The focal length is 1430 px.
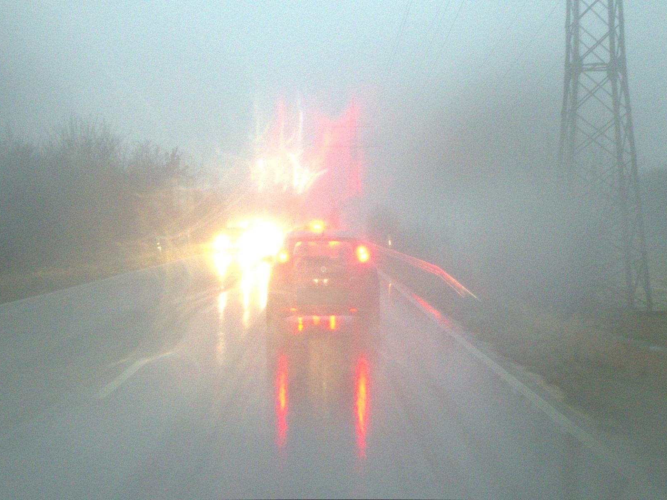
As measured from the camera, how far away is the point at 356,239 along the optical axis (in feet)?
65.6

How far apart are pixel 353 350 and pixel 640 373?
5826 millimetres

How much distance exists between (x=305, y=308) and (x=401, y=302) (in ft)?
4.34

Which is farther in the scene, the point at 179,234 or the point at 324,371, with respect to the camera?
the point at 179,234

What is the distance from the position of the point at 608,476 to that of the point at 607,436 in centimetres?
146

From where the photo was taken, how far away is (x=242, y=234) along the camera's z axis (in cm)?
7419

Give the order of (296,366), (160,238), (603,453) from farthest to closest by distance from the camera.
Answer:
(160,238)
(296,366)
(603,453)

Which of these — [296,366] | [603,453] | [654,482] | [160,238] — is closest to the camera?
[654,482]

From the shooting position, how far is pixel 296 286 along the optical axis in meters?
19.8

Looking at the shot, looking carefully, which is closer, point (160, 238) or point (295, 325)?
point (295, 325)

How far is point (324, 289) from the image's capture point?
64.2 feet

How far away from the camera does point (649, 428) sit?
1079cm

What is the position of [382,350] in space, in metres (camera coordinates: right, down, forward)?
(0.67, 1.37, 19.55)

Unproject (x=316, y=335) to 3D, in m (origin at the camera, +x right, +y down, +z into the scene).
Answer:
(-0.24, 1.16, 19.57)

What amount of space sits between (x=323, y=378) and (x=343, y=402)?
1.40 ft

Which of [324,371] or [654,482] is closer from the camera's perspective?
[654,482]

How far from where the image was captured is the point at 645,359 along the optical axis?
14.6 metres

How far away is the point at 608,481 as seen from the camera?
894 centimetres

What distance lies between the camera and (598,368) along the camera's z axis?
1504cm

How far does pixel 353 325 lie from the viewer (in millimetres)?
19617

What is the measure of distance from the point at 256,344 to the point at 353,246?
6.25 ft

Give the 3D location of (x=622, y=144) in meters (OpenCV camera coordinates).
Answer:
(5.84, -2.13, 28.88)

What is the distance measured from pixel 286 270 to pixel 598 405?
818cm
